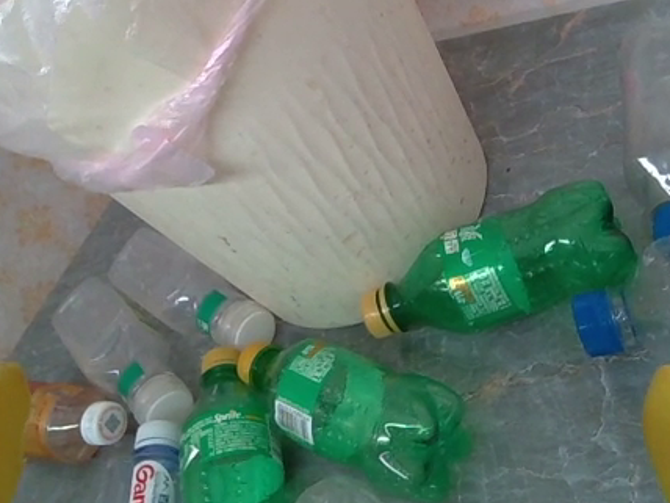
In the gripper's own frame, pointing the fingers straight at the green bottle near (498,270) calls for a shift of 0.09 m right and 0.13 m down.
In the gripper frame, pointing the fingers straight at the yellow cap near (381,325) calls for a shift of 0.03 m right and 0.18 m down.
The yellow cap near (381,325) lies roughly 0.29 m from the fingertips.
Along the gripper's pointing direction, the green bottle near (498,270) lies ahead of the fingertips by 0.21 m.
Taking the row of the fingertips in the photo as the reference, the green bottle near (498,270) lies above it.
